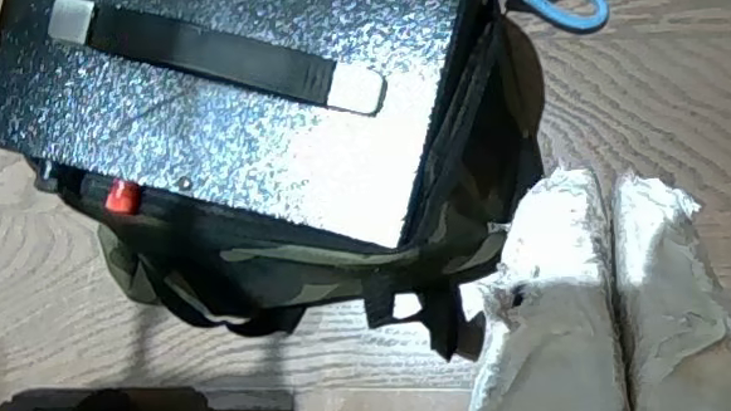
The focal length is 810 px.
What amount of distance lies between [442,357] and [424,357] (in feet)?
0.052

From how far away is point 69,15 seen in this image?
51.1 centimetres

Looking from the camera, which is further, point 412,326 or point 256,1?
point 412,326

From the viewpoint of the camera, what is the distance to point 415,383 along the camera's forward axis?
603 millimetres

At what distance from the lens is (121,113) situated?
507 mm

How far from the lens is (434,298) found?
588 millimetres

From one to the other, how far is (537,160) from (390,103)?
6.44 inches

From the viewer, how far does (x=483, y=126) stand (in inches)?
19.82

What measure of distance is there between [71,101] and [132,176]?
2.25 inches

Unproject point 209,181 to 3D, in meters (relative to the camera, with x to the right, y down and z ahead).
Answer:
(-0.086, -0.013, 0.492)

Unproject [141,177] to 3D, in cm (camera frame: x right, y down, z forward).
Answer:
(-12.5, -1.5, 50.3)

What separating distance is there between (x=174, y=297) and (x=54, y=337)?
0.175m

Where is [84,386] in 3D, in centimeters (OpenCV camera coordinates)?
(-21.0, 14.0, 67.0)

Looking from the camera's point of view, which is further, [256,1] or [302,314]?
[302,314]

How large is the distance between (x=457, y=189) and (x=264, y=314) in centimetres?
20.3

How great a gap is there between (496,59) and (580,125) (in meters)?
0.129

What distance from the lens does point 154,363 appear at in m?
0.657

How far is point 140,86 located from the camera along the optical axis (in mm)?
504

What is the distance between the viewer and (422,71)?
46.7cm

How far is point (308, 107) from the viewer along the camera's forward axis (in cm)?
47.9
